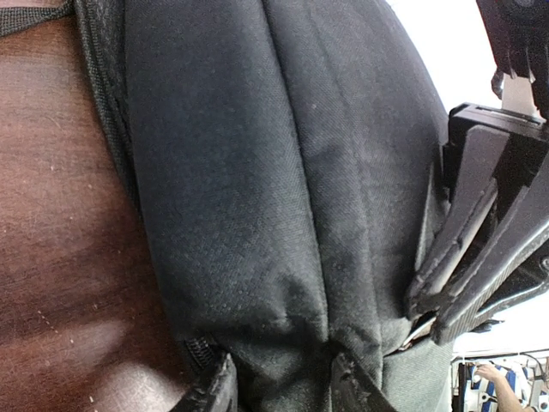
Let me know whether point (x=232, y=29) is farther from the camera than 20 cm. No
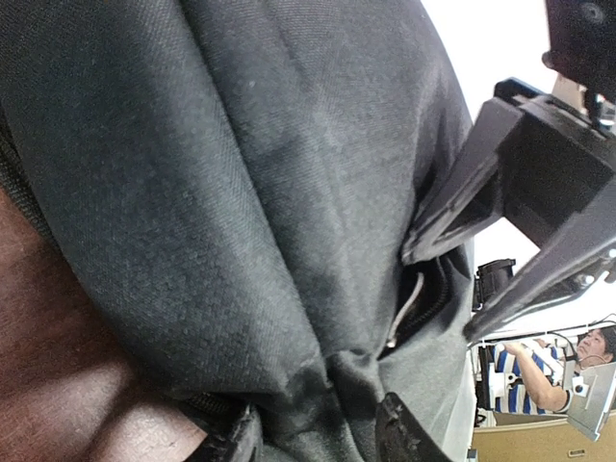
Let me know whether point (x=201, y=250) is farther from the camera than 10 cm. No
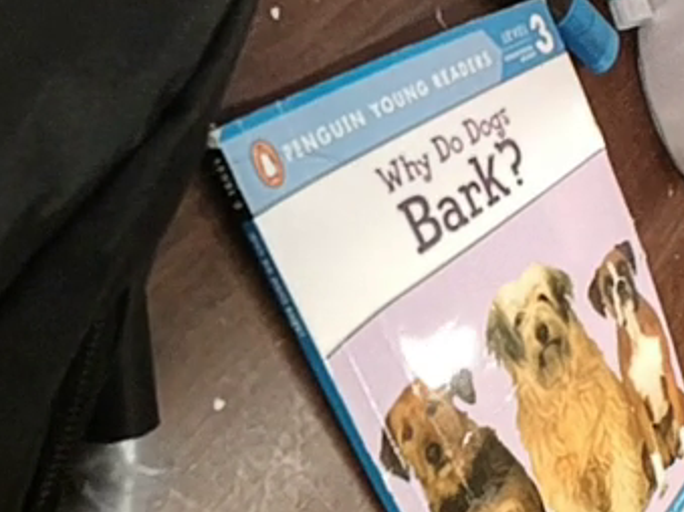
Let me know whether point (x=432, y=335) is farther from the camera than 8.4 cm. Yes
